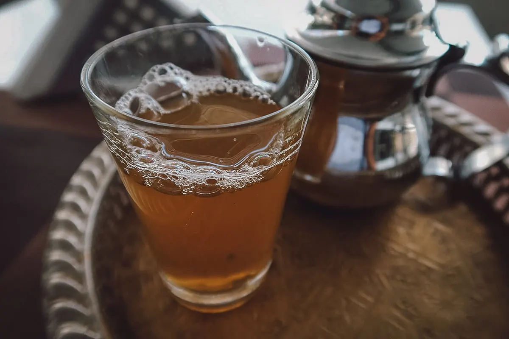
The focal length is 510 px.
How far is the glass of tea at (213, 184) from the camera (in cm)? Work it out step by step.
Endpoints: (198, 23), (200, 312)
Real span ~ 10.1 cm
Span in the image = sqrt((200 - 198)**2 + (312 - 23)**2) = 289 px
Distance = focal length * real span / span in the image = 510 * 10.1 / 289 = 17.8 cm
